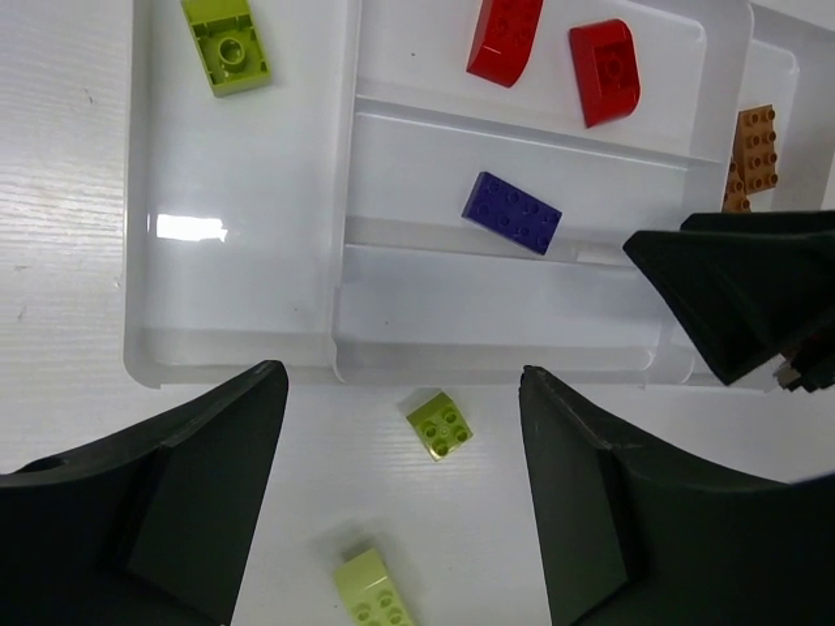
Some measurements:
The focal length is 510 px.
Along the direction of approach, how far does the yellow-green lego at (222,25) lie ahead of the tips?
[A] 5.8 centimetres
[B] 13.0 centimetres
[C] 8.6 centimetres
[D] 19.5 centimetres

D

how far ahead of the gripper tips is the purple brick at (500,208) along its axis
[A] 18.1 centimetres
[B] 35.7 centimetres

A

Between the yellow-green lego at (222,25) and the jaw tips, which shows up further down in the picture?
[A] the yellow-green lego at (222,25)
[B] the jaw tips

B

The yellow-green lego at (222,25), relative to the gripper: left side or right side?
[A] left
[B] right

A

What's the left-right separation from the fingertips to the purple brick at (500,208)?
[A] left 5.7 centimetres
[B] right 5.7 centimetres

B

